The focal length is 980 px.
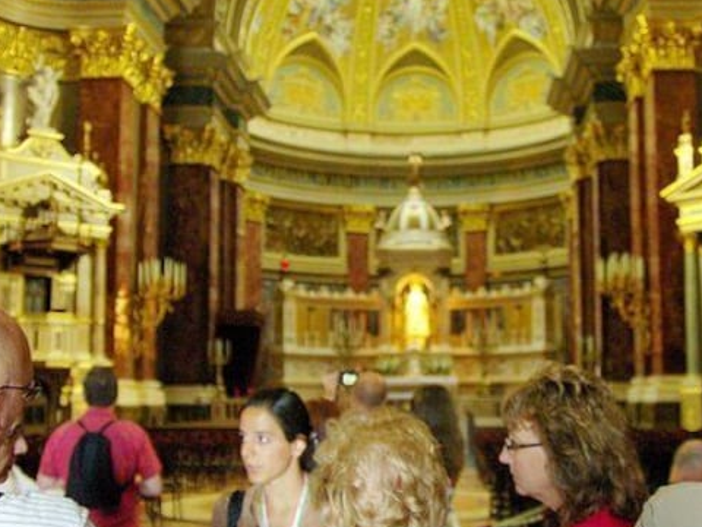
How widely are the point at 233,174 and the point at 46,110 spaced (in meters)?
7.15

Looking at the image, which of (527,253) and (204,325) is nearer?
(204,325)

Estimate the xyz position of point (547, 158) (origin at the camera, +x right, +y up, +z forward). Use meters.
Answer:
(5.51, 2.92, 27.22)

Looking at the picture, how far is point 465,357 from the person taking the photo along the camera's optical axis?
25675mm

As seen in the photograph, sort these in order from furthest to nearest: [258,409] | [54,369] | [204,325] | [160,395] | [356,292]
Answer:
[356,292] → [204,325] → [160,395] → [54,369] → [258,409]

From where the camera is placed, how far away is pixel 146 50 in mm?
14523

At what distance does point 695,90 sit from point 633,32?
132 cm

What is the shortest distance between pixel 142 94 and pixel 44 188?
309 centimetres

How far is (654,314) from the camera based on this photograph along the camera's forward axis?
12657 millimetres

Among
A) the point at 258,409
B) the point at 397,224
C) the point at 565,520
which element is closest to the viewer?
the point at 565,520

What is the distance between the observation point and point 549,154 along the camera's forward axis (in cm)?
2703

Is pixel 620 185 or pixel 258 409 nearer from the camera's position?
pixel 258 409

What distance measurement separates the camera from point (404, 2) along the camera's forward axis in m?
28.8

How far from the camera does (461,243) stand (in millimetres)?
28341

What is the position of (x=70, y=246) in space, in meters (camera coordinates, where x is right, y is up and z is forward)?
(-3.46, 0.20, 12.34)

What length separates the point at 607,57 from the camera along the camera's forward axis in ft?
55.7

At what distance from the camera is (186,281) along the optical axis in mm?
16918

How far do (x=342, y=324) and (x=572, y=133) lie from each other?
912cm

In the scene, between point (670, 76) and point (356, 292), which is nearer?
point (670, 76)

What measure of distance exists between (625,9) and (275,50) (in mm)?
14847

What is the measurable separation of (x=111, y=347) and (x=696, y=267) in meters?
7.74

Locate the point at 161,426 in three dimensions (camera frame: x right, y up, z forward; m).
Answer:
(-2.56, -2.21, 13.39)

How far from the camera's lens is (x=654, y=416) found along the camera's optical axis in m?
12.3
